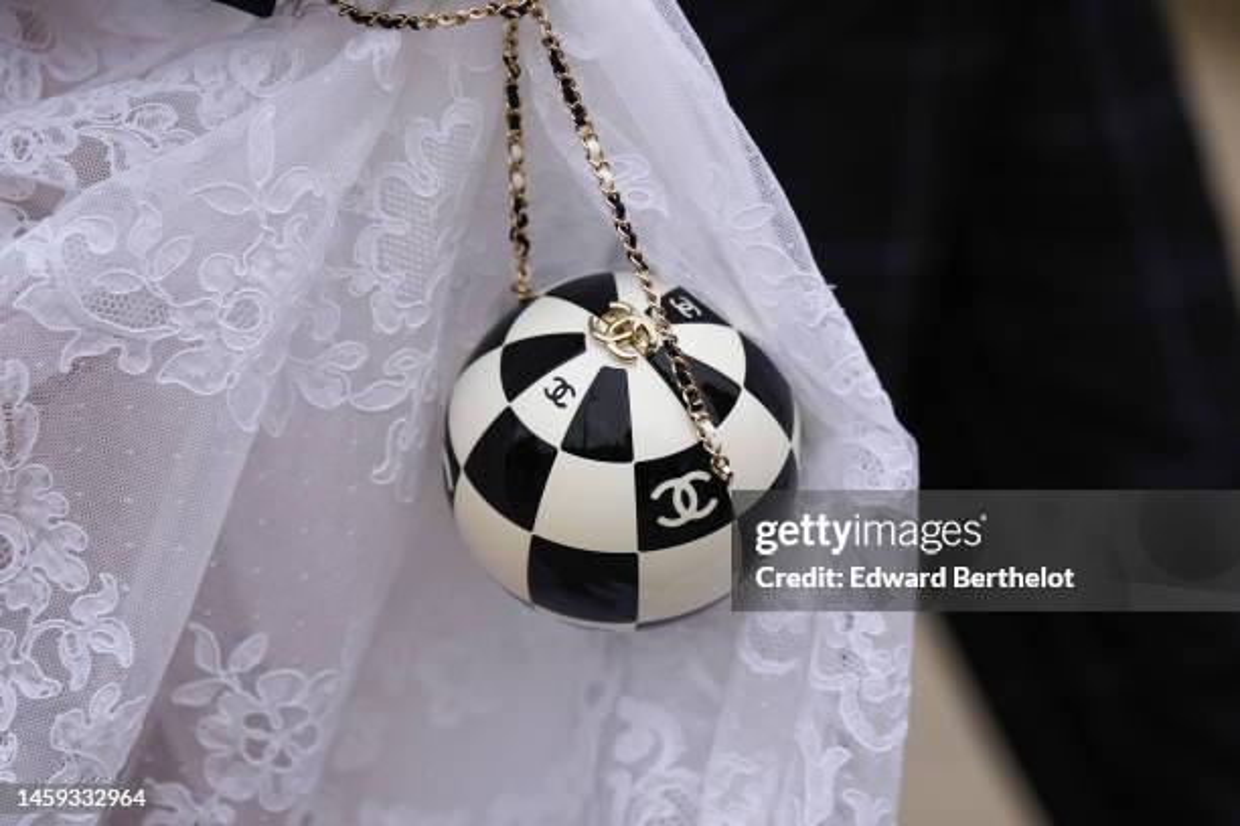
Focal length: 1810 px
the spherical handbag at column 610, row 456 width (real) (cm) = 14.5
